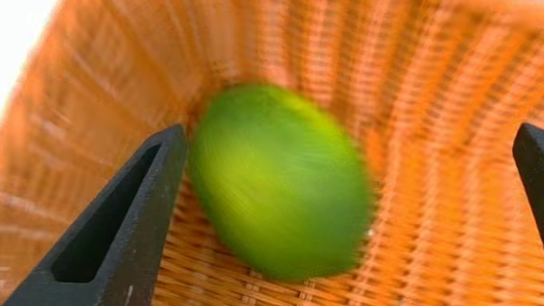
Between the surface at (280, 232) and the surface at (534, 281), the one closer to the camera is the surface at (280, 232).
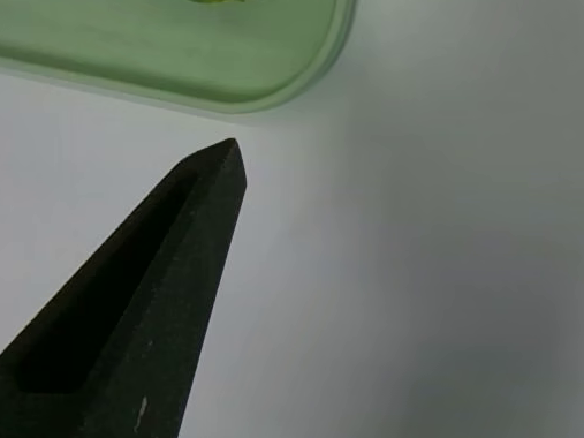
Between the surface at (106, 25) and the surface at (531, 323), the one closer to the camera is the surface at (531, 323).
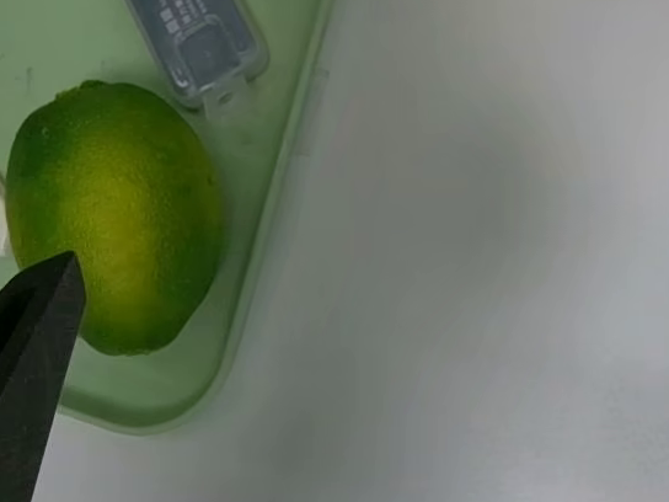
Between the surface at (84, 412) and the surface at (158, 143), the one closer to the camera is the surface at (158, 143).
